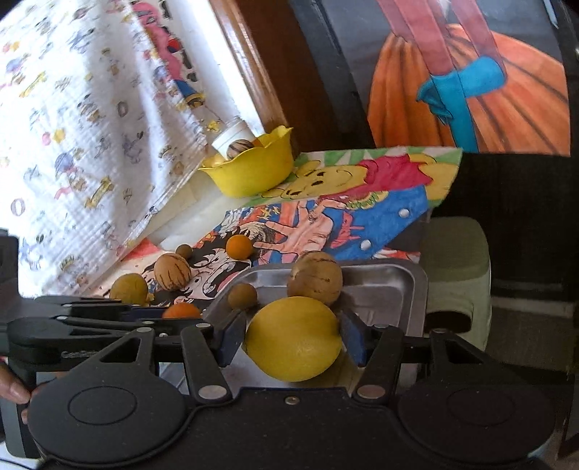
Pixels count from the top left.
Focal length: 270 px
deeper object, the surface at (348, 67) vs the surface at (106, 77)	the surface at (348, 67)
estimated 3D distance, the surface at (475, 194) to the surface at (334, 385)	0.73 meters
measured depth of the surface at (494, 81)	0.41 meters
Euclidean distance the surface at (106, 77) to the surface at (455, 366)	0.64 meters
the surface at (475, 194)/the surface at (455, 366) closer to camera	the surface at (455, 366)
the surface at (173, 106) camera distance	0.50 meters
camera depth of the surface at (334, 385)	0.16 meters
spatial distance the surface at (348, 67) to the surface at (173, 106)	0.47 meters
